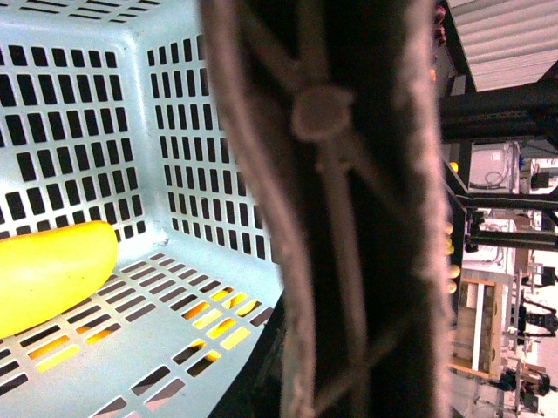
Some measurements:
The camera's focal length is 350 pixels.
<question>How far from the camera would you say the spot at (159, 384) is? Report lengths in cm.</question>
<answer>approximately 20.3cm</answer>
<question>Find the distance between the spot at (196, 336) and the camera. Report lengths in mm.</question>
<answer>approximately 237mm</answer>
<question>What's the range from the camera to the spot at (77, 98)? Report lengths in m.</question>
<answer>approximately 0.265m</answer>
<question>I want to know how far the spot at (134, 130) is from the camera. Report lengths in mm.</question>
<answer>approximately 306mm</answer>
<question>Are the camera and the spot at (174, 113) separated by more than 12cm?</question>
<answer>yes</answer>
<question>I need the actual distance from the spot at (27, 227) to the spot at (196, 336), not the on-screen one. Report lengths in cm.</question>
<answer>approximately 15.1cm</answer>
